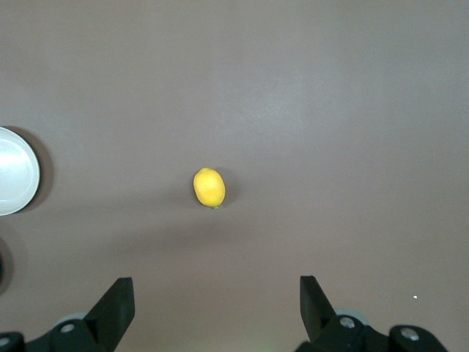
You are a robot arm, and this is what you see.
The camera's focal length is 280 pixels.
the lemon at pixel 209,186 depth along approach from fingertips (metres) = 0.404
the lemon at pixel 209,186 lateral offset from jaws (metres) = left by 0.039
